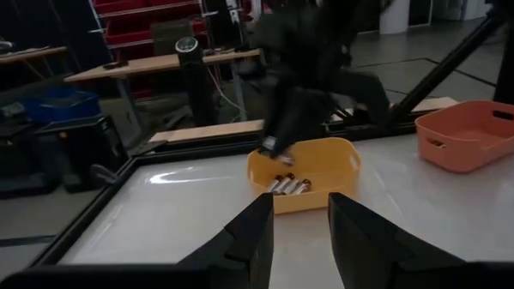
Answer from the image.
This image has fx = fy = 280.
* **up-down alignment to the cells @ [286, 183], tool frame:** down: 13 centimetres
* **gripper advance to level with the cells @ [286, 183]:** 28 centimetres
